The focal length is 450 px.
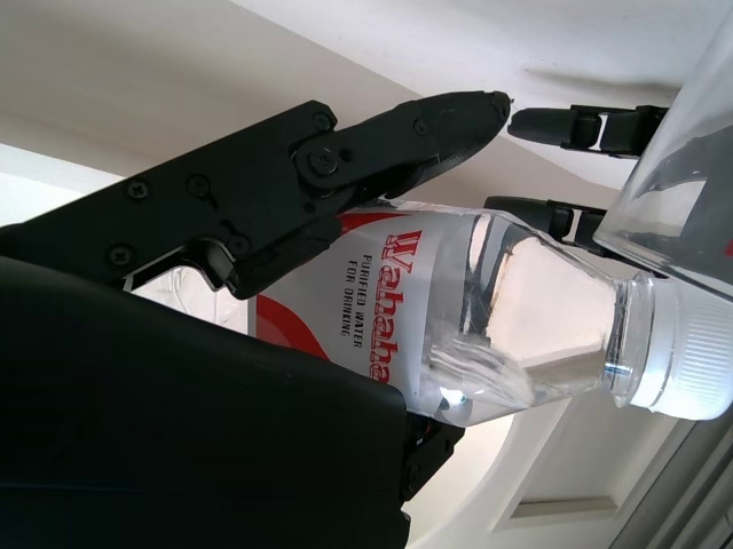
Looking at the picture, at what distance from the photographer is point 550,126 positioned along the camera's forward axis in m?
0.279

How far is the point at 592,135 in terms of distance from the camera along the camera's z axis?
268mm

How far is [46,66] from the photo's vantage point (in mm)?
528

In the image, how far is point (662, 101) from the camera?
248 mm

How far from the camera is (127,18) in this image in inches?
20.51

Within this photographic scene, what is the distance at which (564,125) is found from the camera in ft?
0.897

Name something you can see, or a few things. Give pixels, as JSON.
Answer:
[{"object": "Wahaha water bottle", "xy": [481, 332]}]
